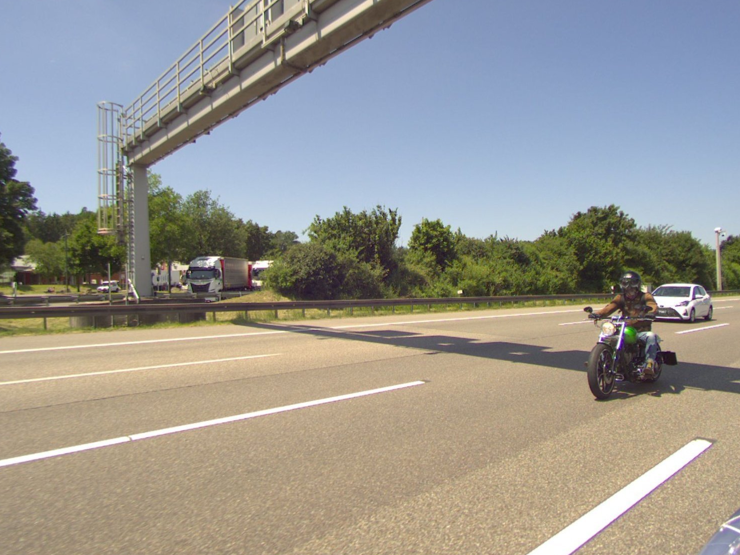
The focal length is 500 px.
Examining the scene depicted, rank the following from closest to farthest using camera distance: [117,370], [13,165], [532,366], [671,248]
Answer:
1. [117,370]
2. [532,366]
3. [13,165]
4. [671,248]

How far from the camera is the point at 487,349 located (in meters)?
11.1

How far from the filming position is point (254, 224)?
7093 centimetres

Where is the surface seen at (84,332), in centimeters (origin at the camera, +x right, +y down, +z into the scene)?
(-824, 151, 1386)

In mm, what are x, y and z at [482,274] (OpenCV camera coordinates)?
(8106, -193, 36545)

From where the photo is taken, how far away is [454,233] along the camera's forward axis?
39723mm

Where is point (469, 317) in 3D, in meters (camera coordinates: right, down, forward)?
(4.15, 1.61, 21.29)

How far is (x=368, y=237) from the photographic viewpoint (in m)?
33.5

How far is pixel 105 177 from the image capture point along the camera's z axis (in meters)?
16.9

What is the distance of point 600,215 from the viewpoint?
60356 mm

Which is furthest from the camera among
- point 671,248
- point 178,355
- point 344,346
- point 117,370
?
point 671,248

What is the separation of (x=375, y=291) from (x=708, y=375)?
22.9m

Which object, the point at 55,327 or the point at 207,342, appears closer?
the point at 207,342

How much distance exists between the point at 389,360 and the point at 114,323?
1108 cm

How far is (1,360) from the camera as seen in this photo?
8830 mm

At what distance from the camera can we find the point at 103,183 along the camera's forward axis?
1632 cm

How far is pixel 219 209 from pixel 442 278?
92.1 ft

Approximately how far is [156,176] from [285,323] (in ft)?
98.7

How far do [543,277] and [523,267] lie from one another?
241 cm

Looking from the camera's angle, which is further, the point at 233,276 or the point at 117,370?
the point at 233,276

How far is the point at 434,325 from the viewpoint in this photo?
17267 millimetres

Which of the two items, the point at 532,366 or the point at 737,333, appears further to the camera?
the point at 737,333

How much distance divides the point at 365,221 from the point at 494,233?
16992mm
